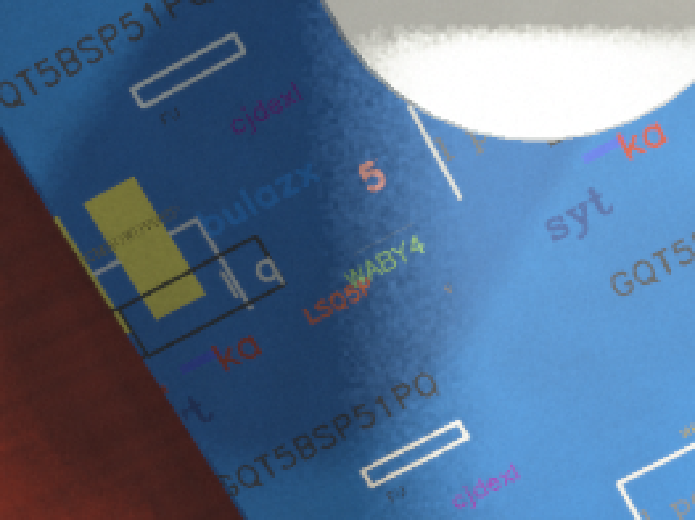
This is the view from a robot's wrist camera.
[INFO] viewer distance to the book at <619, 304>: 30.3 cm.
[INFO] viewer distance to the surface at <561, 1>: 24.2 cm.
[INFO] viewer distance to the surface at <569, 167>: 29.6 cm.
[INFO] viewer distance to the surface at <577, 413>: 30.9 cm.
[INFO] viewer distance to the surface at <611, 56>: 24.4 cm.
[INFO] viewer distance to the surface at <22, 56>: 29.2 cm.
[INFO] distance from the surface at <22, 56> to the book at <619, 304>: 10.1 cm.
